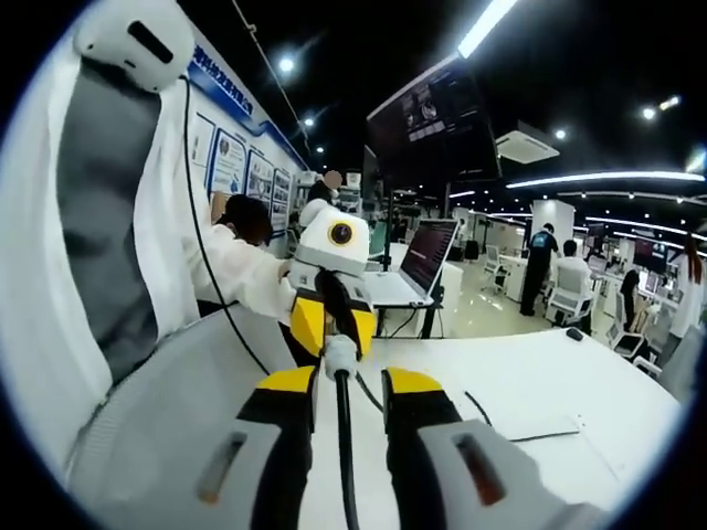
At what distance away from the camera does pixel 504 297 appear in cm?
353.0

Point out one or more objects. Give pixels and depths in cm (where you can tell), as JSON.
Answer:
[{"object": "cable", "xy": [344, 465]}, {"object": "gland", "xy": [339, 356], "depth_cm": 12.5}]

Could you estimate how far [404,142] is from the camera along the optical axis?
0.692 m

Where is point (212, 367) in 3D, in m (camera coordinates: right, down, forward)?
(-0.171, 0.123, 0.226)

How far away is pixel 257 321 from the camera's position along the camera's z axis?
34.3cm

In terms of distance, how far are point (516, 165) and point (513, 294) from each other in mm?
2467

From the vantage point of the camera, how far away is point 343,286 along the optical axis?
0.750ft

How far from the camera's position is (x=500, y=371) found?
50.2cm

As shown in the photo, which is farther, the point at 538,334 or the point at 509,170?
the point at 509,170

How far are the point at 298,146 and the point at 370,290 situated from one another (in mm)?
3719

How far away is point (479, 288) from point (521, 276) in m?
1.031

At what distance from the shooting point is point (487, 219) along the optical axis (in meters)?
4.722

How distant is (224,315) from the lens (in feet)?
0.925

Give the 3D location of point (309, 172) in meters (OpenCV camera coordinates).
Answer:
(-0.824, -1.768, 4.110)

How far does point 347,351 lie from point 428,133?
2.162 ft

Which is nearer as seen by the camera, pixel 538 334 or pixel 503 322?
pixel 538 334

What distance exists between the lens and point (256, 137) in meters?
2.357

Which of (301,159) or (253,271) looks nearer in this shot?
(253,271)
